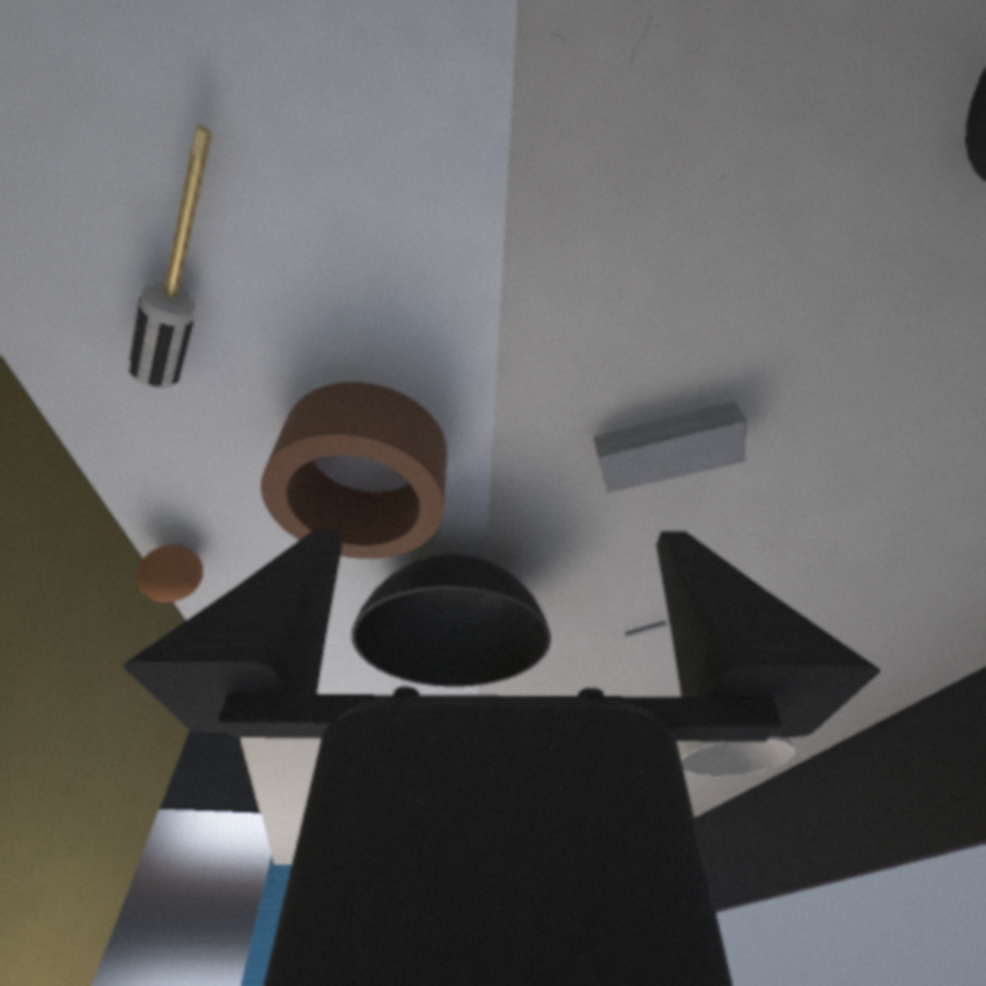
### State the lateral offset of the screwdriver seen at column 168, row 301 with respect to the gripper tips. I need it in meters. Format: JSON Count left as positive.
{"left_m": 0.156}

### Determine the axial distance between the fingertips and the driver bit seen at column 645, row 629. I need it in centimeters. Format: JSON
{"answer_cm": 16.8}

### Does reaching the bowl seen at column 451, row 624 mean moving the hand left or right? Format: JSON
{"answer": "left"}

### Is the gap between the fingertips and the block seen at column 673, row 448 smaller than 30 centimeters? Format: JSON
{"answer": true}

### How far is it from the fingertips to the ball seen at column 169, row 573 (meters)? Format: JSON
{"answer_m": 0.330}

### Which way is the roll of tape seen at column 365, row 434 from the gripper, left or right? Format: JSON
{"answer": "left"}

